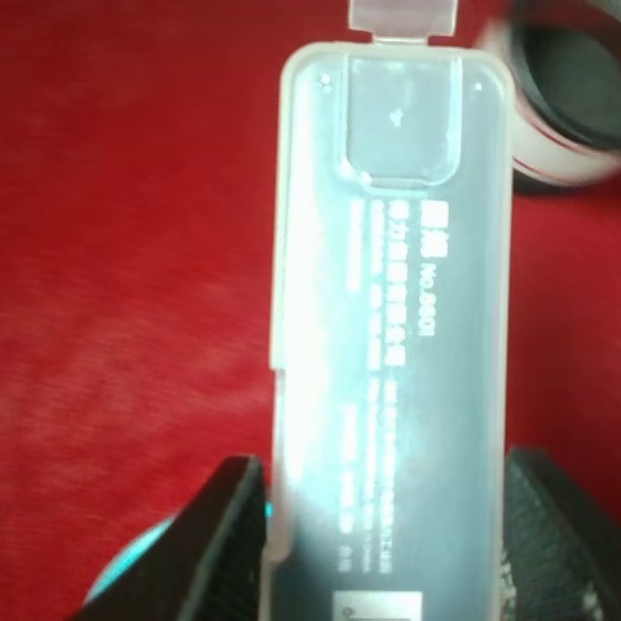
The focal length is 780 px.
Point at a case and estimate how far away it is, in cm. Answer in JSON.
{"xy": [390, 324], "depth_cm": 11.7}
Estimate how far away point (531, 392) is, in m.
0.32
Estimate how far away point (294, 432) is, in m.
0.12
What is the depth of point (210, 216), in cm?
30.6
